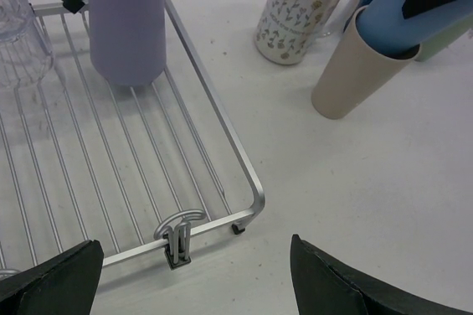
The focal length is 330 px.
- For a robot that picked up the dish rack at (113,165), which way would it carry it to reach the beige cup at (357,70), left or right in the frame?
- Right
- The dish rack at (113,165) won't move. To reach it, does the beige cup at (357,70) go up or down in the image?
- Down
